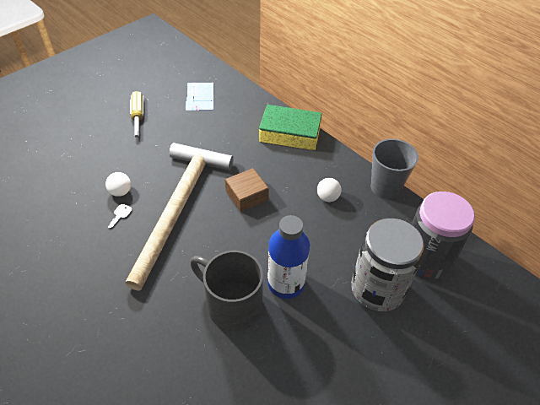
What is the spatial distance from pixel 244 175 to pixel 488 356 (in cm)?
45.1

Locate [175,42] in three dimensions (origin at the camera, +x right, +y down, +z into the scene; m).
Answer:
(-0.213, -0.360, 1.142)

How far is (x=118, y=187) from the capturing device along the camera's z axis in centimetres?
82.4

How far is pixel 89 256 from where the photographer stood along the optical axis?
77.4cm

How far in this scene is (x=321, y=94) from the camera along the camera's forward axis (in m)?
1.481

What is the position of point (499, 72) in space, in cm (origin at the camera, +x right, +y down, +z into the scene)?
(46.7, -26.3, 103.1)

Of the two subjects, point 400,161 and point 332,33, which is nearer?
point 400,161

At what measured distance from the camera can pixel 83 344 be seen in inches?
26.93

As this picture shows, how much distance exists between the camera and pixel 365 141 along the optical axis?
1447 mm

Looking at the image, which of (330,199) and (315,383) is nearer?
(315,383)

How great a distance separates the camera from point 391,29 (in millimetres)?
1172

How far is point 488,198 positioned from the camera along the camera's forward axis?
122.6cm

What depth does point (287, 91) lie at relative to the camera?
5.247 ft

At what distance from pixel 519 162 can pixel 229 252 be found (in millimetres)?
750

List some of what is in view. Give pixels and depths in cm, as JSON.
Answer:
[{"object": "jar", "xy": [442, 231], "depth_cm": 67.3}]

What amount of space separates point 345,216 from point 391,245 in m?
0.194

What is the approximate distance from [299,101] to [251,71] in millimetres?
973

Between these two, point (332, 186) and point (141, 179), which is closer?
point (332, 186)
